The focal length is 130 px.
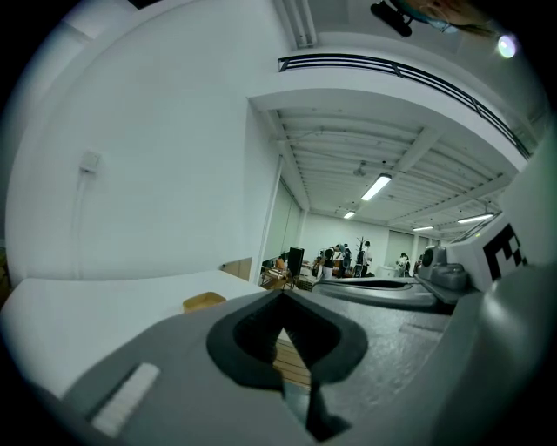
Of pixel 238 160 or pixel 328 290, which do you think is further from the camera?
pixel 238 160

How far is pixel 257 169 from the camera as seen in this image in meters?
1.430

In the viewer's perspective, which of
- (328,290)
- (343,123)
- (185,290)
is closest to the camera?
(328,290)

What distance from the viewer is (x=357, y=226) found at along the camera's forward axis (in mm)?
4216

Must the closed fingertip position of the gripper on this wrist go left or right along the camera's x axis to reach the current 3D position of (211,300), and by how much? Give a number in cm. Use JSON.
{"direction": "left", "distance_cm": 29.9}

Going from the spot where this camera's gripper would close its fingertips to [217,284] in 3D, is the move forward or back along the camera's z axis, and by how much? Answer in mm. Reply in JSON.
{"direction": "forward", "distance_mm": 566}

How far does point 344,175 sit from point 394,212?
2.529 metres

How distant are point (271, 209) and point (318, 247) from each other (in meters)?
2.984

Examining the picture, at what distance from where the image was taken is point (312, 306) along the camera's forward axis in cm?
7.1

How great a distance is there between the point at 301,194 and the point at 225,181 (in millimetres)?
2753

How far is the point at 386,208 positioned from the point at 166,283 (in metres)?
4.685

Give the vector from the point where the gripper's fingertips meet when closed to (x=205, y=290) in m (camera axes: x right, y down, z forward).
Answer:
(-0.386, 0.282, 0.472)

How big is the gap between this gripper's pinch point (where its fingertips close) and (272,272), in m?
2.111

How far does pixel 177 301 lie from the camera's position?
0.420m

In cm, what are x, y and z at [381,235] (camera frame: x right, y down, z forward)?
(372.5, 38.1, 409.3)

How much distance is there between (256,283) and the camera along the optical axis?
1866 millimetres

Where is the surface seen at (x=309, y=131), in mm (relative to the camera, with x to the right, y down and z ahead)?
(404, -1269, 1544)

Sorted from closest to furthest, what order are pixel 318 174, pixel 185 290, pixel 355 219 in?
pixel 185 290 < pixel 318 174 < pixel 355 219

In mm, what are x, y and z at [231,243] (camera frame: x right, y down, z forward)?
(-471, 181, 1249)

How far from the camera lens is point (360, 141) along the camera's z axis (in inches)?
56.41

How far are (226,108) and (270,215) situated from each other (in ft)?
4.600

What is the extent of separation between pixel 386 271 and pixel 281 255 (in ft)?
13.272

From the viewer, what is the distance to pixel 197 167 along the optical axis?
2.448 feet

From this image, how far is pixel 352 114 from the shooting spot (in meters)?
1.094

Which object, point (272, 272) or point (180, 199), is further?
point (272, 272)

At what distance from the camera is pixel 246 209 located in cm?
139.2
